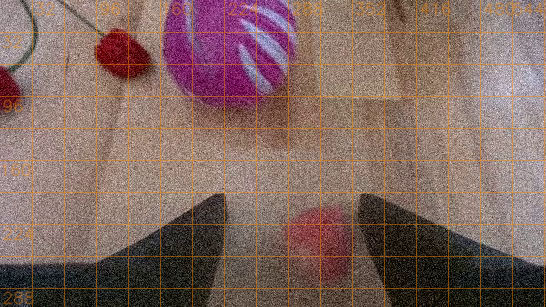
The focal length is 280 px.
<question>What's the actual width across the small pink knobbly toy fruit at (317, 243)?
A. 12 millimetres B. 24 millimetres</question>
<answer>B. 24 millimetres</answer>
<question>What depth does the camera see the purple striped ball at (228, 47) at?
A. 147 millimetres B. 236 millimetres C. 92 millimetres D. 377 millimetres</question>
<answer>C. 92 millimetres</answer>
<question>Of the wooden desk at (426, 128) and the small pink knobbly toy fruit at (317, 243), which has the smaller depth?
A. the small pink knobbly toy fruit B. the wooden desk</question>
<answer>A. the small pink knobbly toy fruit</answer>
